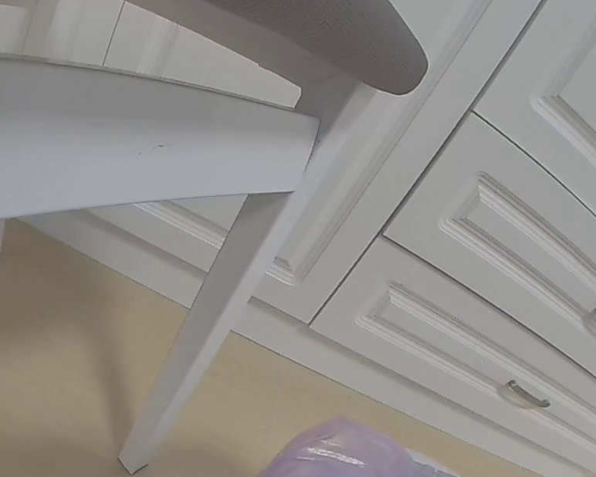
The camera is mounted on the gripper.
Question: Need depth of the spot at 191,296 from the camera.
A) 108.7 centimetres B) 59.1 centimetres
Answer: B

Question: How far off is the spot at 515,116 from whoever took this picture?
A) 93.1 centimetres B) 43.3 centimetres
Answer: B

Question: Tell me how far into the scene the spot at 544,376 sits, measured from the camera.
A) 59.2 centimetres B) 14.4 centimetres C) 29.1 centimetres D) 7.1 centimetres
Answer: A

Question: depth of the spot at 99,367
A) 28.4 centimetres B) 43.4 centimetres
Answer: B

